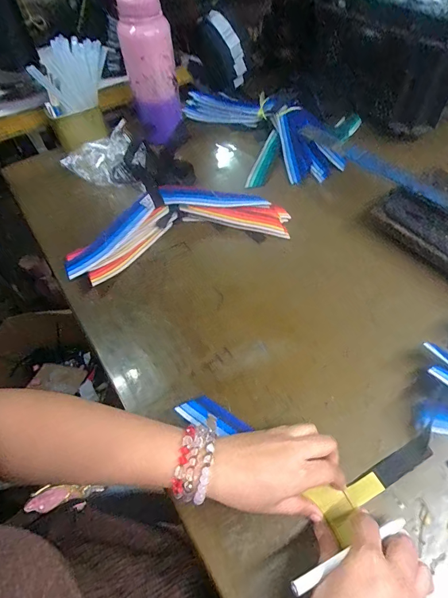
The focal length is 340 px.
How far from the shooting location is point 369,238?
520 millimetres

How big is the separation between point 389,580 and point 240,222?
0.474 m

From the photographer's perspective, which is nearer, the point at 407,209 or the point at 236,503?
the point at 236,503

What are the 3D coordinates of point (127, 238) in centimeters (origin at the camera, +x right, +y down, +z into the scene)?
(-15.4, -9.6, 55.0)

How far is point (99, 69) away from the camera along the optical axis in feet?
2.184

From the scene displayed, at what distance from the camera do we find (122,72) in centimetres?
80.9

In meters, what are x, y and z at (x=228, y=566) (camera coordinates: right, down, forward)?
(0.004, 0.240, 0.310)

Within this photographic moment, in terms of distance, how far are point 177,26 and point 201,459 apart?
0.860 metres

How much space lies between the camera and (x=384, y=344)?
1.414 ft

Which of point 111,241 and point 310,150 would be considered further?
point 310,150

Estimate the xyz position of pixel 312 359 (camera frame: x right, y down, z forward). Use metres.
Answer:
(0.109, 0.075, 0.424)

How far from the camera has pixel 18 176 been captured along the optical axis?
2.515ft

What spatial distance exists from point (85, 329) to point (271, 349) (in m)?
0.243

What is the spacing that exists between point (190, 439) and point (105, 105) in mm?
774

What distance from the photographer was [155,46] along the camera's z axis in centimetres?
58.7

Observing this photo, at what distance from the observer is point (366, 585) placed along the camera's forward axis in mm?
237

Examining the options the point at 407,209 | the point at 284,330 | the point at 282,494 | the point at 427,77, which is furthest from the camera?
the point at 427,77

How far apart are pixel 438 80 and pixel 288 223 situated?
38.8cm

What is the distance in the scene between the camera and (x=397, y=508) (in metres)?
0.327

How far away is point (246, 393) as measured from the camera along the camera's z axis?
15.81 inches

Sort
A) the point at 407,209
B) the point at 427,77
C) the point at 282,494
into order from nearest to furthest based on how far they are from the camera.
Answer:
the point at 282,494 < the point at 407,209 < the point at 427,77

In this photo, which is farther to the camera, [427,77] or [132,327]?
[427,77]

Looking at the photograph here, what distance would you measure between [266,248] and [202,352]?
208mm
